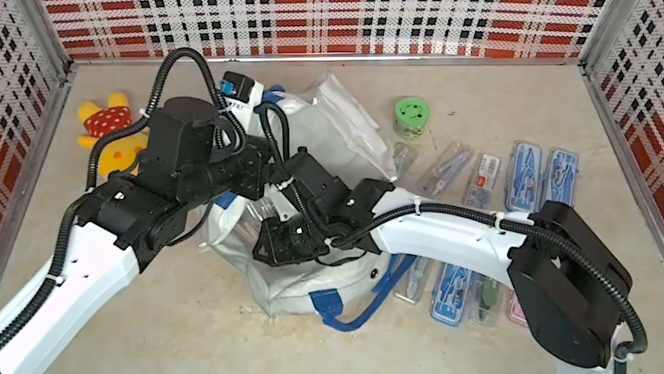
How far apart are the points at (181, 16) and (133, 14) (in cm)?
10.2
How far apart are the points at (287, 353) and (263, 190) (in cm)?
32.7
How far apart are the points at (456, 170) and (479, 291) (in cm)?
23.8
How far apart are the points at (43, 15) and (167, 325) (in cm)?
68.5
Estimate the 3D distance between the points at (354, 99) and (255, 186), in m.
0.305
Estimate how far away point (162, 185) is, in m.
0.565
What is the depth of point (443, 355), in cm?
84.4
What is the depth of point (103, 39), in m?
1.243
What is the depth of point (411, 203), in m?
0.620
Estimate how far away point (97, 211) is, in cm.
52.3
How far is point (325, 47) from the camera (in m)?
1.281
